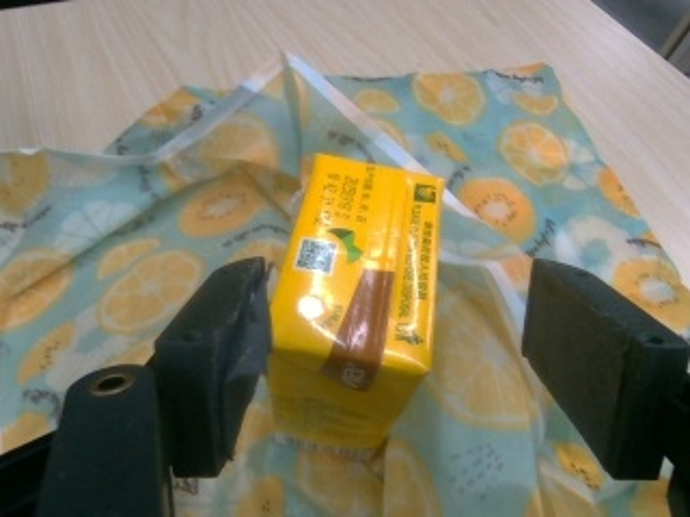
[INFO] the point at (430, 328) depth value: 11.6 centimeters.
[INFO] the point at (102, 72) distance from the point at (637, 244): 35.6 centimeters.
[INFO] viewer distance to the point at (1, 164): 22.1 centimeters.
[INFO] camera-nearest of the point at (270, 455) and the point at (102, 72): The point at (270, 455).
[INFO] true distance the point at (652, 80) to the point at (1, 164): 43.5 centimeters.
